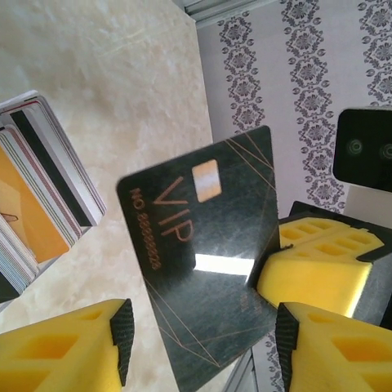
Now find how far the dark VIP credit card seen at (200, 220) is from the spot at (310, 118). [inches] About 23.8 in.
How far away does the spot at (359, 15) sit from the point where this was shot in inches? About 22.9 in.
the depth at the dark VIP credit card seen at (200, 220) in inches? About 3.8 in.
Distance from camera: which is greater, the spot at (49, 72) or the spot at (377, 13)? The spot at (377, 13).
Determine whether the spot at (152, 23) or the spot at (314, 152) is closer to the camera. The spot at (152, 23).
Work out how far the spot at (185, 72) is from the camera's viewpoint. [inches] About 23.5 in.
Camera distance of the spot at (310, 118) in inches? About 25.0 in.
